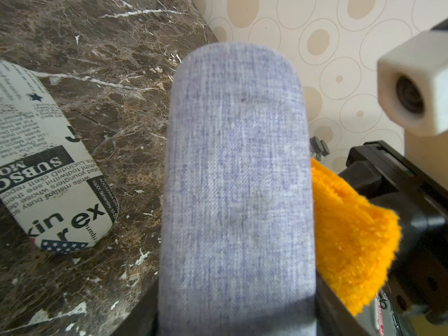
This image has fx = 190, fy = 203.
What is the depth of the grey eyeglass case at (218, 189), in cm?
7.2
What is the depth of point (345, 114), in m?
0.566
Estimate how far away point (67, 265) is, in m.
0.154
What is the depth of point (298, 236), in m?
0.070
